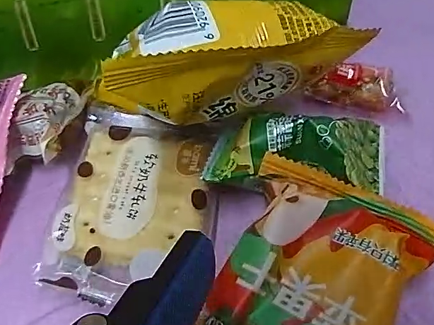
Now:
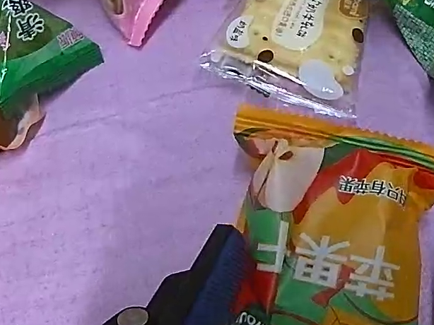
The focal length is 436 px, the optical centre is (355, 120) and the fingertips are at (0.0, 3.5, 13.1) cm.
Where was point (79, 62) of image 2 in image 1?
out of view
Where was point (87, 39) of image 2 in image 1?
out of view
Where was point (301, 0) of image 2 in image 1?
[132, 166]
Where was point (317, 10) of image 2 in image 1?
[150, 176]
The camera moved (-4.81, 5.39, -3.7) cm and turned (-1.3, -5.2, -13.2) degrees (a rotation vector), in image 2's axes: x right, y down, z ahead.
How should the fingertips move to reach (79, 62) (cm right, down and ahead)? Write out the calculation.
In image 1: out of view, so can't triangulate
Estimated depth ≈ 14.9 cm
Right of the camera ≈ -11.1 cm
Down from the camera ≈ -2.3 cm
From the fingertips = (right, down, depth) - fingertips = (-11.1, -2.3, 14.9) - (0.0, 3.5, 13.1) = (-11.1, -5.8, 1.8) cm
Between the fingers? no
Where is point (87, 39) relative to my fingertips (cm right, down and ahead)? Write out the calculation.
In image 1: out of view, so can't triangulate
Estimated depth ≈ 15.2 cm
Right of the camera ≈ -11.0 cm
Down from the camera ≈ -3.3 cm
From the fingertips = (right, down, depth) - fingertips = (-11.0, -3.3, 15.2) - (0.0, 3.5, 13.1) = (-11.0, -6.8, 2.1) cm
Between the fingers? no
